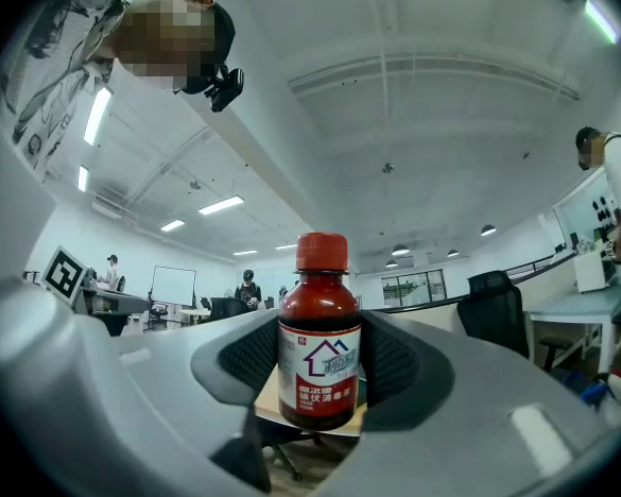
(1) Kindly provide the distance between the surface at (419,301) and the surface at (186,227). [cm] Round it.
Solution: 977
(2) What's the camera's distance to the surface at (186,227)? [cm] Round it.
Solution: 525
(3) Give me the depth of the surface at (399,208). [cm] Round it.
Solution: 422
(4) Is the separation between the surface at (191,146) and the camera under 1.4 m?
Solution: No.
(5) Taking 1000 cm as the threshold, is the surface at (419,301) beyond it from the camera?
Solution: No.
